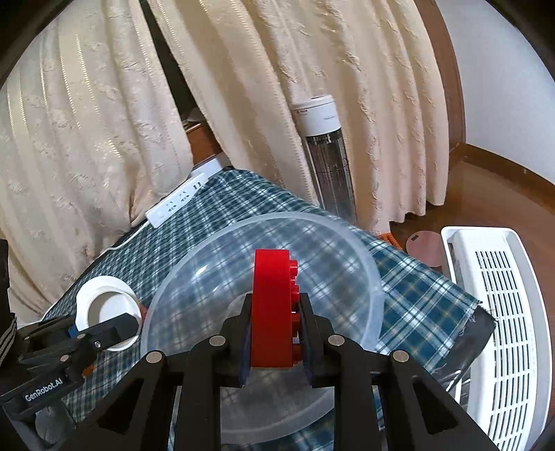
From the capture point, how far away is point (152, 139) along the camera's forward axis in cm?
36.1

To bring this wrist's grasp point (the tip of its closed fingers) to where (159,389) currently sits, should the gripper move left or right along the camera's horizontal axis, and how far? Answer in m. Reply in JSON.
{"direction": "left", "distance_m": 0.041}

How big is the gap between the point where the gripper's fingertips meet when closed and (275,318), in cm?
3.3

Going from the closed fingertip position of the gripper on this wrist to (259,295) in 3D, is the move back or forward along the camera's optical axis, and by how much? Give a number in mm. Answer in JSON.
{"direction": "back", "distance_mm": 26}

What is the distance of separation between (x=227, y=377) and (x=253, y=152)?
1.977ft

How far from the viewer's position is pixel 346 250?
0.668 ft

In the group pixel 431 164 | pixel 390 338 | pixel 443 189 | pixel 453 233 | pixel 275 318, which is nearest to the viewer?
pixel 275 318

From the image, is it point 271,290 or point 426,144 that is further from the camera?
point 426,144

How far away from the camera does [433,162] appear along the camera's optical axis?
2.976 feet

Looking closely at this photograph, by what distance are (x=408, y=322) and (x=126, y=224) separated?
63.9 cm

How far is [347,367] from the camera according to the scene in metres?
0.062

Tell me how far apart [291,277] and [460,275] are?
350 mm

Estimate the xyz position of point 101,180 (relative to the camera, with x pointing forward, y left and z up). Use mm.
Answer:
(383, 449, 160)

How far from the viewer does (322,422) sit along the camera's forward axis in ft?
0.329

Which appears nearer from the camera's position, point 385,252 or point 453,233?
point 385,252

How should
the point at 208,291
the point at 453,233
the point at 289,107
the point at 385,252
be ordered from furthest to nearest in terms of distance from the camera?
the point at 289,107 > the point at 453,233 > the point at 208,291 > the point at 385,252

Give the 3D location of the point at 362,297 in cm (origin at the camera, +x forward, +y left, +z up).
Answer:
(16.4, -6.9, -4.3)

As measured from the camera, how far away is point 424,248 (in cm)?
97.1

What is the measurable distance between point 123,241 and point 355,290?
61.5 centimetres

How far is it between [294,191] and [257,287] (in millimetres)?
524

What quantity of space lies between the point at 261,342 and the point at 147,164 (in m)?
0.471

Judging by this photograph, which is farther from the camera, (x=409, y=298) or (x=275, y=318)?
(x=409, y=298)

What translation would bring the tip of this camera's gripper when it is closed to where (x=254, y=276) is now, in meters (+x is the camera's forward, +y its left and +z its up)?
(-0.020, 0.014, 0.020)

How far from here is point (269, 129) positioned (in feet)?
1.571

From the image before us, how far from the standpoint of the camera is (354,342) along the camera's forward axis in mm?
76

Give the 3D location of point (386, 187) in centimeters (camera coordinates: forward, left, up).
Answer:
(87.8, -49.9, 26.3)

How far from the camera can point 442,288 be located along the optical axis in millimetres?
134
